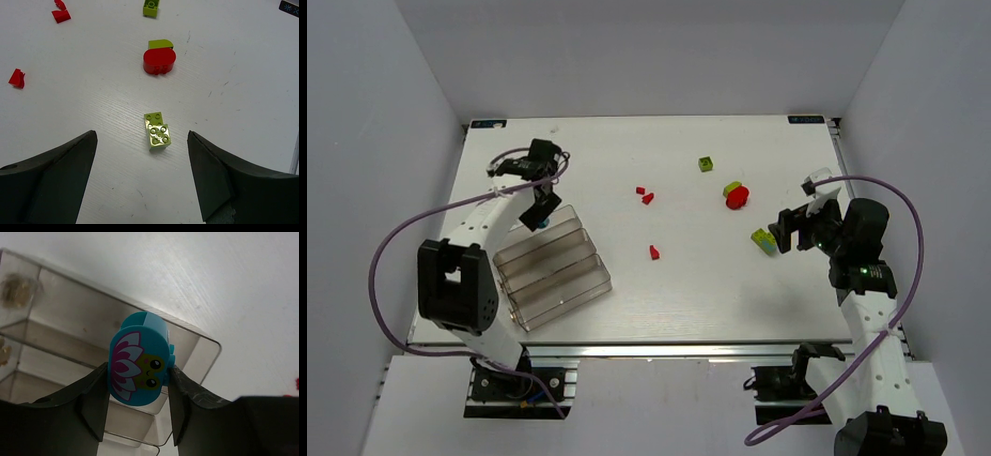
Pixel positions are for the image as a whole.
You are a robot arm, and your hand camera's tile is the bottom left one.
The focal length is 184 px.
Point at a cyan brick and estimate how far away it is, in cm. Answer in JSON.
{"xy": [140, 367], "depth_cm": 12.1}
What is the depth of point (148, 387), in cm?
12.6
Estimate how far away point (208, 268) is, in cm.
22.7
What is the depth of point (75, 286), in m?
0.226
